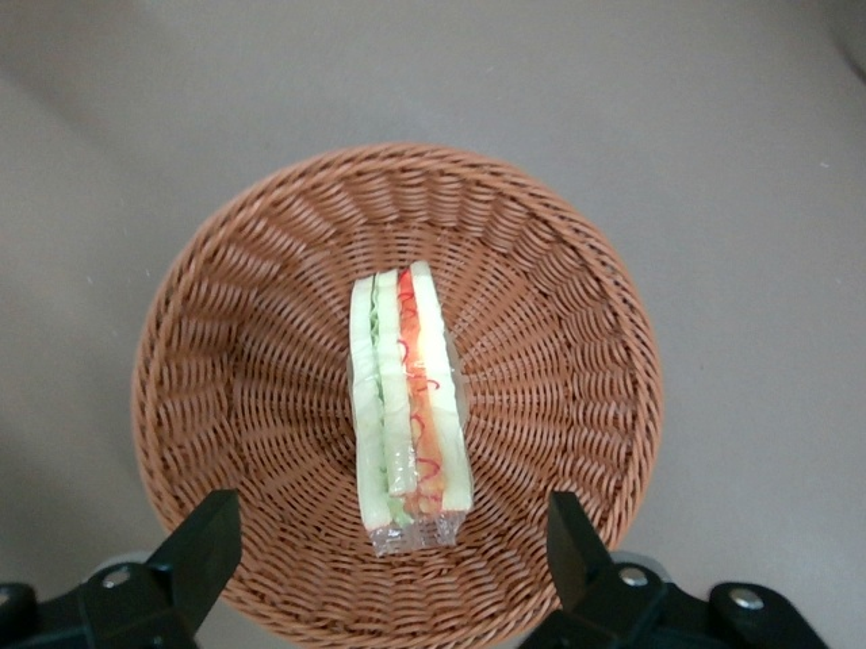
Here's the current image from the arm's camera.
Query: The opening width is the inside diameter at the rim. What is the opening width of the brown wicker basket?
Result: 27.1 cm
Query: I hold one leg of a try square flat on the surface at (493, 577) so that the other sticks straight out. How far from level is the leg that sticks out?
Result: 37 deg
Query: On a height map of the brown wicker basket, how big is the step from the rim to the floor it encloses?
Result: 4.4 cm
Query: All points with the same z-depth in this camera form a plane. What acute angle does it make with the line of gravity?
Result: 85 deg
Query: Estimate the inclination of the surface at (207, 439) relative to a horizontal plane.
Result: 51 deg
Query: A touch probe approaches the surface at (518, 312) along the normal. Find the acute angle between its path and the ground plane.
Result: 88 deg
